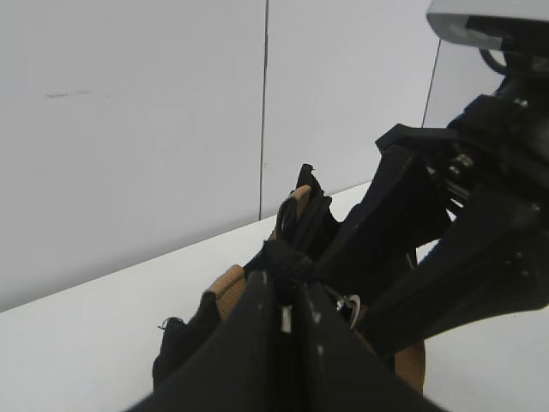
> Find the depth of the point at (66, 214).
19.3in.
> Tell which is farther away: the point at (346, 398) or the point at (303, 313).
The point at (303, 313).
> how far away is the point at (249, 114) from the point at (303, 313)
20.7in.
